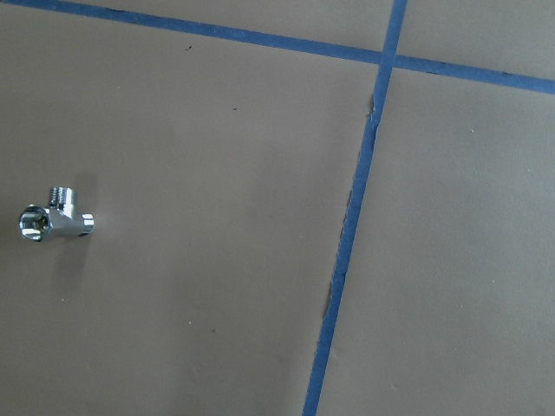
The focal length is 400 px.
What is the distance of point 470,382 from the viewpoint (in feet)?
0.98

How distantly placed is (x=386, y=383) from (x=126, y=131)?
0.953 feet

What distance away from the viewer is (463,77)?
310 millimetres

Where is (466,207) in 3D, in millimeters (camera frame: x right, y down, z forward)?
(143, 1, 305)

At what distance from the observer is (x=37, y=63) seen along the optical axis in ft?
1.15

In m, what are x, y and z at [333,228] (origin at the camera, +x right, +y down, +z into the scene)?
(0.043, 0.017, 0.315)

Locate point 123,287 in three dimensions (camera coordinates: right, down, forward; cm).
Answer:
(-12.8, 6.7, 33.1)

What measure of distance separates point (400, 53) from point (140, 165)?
0.23 metres

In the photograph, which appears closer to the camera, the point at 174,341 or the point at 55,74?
the point at 174,341

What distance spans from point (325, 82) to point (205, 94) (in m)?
0.10

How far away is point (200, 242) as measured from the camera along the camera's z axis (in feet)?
1.07

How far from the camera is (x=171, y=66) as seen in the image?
0.34 meters

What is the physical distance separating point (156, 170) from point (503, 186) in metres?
0.27

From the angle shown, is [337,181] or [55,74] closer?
[337,181]

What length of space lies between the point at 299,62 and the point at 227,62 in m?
0.06

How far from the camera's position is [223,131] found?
1.077 feet

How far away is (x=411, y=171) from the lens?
1.019ft

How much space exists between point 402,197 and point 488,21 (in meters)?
0.15

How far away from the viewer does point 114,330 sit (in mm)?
330

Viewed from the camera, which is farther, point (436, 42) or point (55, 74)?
point (55, 74)

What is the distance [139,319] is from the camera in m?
0.33
